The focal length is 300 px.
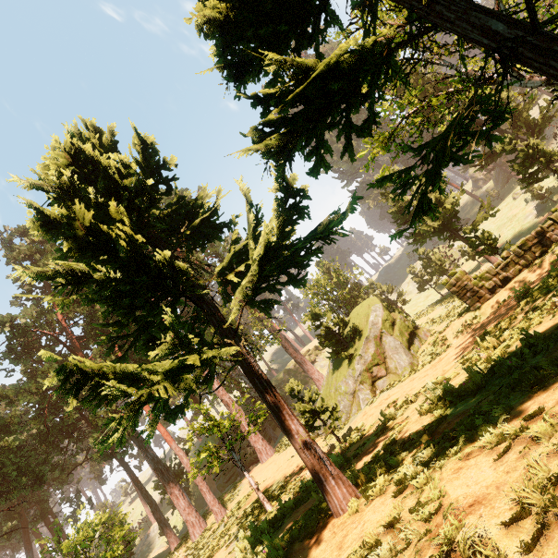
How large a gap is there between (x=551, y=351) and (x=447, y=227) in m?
24.5

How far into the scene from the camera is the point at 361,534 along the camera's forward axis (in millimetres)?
3677

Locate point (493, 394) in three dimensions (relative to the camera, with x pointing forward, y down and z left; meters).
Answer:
(5.15, 2.02, -3.75)

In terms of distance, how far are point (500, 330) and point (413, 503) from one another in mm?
8032

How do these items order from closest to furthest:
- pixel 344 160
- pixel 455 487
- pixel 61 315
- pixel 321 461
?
pixel 455 487, pixel 321 461, pixel 61 315, pixel 344 160

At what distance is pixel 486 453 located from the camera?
321 centimetres

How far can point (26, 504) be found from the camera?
33790mm

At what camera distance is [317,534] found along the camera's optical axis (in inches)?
194

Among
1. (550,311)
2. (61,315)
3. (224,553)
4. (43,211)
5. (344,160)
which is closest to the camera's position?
(43,211)

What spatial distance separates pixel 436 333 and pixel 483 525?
18.1m

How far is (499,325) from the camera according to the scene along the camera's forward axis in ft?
31.7

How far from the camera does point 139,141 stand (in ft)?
22.8

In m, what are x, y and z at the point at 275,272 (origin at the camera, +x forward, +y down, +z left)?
(6.16, -0.13, 0.06)

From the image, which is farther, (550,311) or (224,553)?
(224,553)

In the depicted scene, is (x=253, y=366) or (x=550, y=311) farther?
(x=550, y=311)

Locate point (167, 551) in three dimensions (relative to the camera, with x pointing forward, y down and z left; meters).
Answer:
(29.15, 26.79, 10.91)

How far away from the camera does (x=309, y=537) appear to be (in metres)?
4.94

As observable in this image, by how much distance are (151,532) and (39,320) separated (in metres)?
36.5

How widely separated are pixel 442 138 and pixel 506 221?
53213mm

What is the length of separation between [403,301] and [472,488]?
3996 cm

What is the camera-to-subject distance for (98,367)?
375 cm

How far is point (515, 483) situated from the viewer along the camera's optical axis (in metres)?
2.33

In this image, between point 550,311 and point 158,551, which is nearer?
point 550,311
